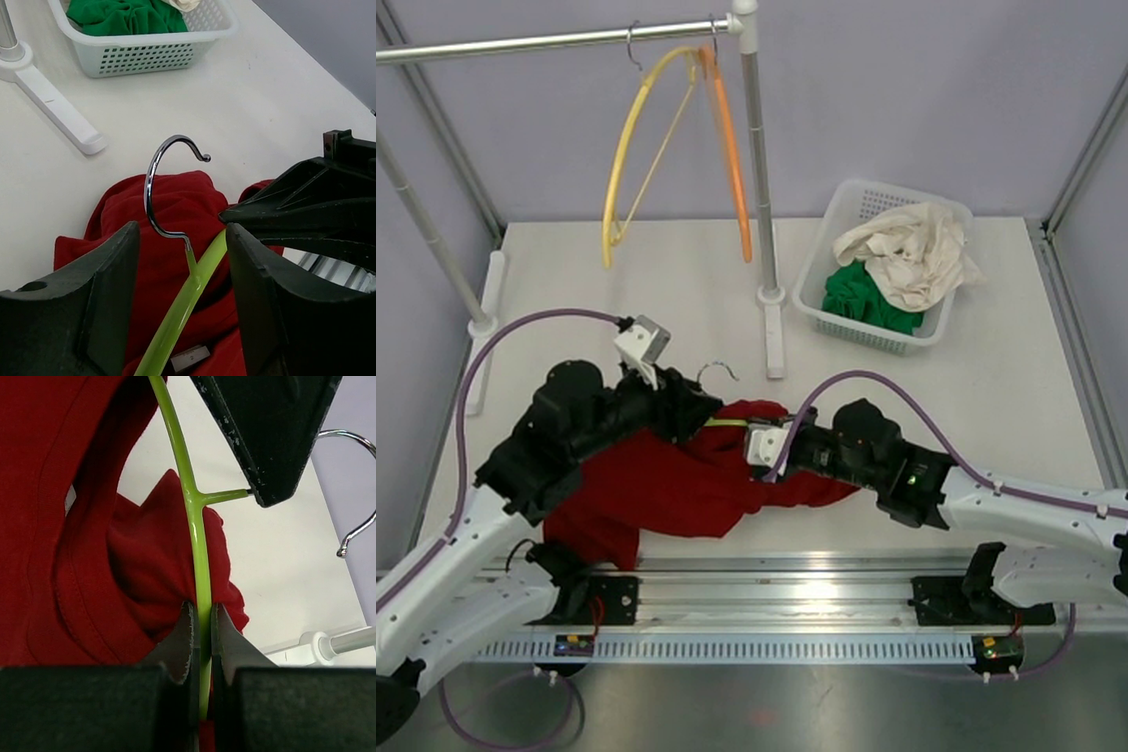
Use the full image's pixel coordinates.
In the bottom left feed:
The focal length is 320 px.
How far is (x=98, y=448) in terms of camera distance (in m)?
0.166

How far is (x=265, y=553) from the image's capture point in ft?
1.675

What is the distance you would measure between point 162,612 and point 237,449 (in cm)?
7.8

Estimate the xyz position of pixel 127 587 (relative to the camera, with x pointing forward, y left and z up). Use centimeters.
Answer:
(14.9, 2.7, -1.1)

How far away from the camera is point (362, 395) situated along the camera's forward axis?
2.154ft

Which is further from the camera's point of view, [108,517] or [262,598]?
[262,598]

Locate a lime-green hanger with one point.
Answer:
(192, 515)

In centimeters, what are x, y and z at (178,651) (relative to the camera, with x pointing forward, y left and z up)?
(8.8, 0.3, -2.4)

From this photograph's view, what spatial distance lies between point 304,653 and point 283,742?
18.21 inches

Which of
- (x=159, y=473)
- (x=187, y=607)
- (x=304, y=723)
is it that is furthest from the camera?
(x=159, y=473)

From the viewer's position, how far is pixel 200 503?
13.6cm

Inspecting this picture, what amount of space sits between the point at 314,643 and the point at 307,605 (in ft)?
0.272

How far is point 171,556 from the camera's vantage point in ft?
0.481

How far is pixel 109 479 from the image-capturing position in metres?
0.163

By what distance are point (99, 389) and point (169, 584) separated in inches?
3.58

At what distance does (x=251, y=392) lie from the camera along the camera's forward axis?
0.094 metres

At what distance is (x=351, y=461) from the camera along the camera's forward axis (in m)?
0.674

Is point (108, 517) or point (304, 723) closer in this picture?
point (304, 723)
